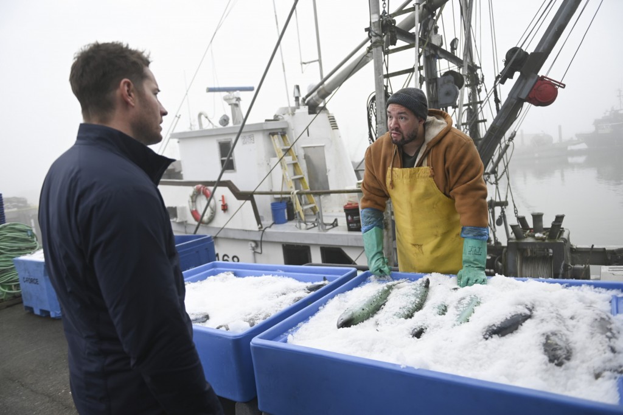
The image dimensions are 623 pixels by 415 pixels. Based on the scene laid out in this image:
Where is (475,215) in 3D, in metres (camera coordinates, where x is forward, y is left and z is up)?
(2.25, -0.91, -0.05)

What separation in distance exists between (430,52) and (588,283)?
3.91m

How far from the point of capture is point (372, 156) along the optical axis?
8.77ft

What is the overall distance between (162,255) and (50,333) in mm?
4507

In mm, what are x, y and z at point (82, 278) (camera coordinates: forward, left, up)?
(1118, 634, -196)

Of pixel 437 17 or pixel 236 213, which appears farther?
pixel 236 213

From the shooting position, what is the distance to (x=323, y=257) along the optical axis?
6.91 meters

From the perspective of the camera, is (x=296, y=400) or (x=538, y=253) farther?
(x=538, y=253)

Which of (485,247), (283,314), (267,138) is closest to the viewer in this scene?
(283,314)

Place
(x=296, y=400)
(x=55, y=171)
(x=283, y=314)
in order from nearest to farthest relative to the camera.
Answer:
(x=55, y=171) < (x=296, y=400) < (x=283, y=314)

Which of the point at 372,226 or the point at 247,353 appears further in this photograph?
the point at 372,226

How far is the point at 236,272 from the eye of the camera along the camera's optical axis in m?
2.82

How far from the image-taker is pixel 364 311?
1.72 meters

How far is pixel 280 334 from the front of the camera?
5.37ft

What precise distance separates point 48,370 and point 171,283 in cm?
350

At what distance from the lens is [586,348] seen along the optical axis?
4.05ft

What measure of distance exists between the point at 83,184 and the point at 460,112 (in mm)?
4154

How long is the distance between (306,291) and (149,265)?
1.29 metres

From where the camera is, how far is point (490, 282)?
198cm

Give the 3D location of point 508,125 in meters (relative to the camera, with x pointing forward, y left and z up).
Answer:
(4.86, -2.37, 0.98)

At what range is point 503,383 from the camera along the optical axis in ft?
3.62

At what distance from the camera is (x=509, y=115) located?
4.67 metres

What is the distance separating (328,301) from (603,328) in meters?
1.10
